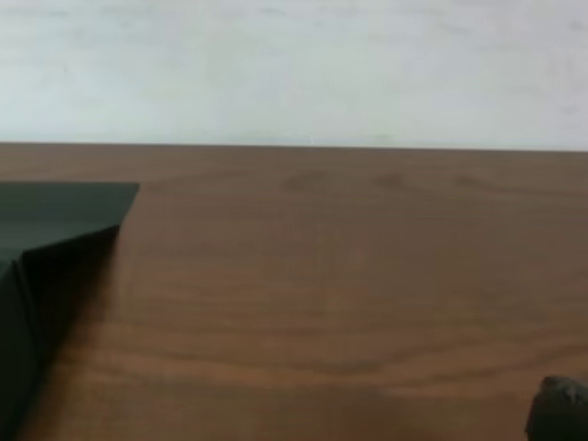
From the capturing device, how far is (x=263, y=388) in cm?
31.8

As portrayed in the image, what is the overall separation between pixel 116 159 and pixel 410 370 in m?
0.382

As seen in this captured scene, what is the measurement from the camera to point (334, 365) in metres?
0.336

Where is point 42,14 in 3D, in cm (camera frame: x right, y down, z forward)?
(-26.0, -21.2, 55.7)

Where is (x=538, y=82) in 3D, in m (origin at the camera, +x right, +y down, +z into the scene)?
(0.248, -0.141, 0.588)

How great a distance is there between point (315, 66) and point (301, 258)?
24.1 centimetres

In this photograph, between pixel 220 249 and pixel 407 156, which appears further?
pixel 407 156

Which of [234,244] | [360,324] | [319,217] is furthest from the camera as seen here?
[319,217]

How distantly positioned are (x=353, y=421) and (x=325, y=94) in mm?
379

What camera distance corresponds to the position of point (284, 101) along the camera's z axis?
0.599 m

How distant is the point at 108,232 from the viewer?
0.449 meters

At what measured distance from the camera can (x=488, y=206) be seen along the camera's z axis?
0.508m

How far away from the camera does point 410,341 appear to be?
1.168ft

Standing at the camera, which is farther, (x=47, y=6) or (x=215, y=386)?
(x=47, y=6)

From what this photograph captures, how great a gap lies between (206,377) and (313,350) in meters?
0.067

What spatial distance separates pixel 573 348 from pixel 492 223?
0.147 metres

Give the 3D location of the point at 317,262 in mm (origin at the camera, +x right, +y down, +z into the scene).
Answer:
(17, 31, 426)

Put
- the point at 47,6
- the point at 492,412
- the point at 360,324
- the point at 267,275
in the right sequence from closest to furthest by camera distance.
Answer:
the point at 492,412 → the point at 360,324 → the point at 267,275 → the point at 47,6

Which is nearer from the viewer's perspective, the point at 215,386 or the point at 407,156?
the point at 215,386

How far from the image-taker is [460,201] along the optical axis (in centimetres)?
51.6

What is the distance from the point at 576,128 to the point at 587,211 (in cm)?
14.7

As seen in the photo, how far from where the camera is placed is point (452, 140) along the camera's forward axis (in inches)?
24.35

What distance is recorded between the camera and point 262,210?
1.615 ft
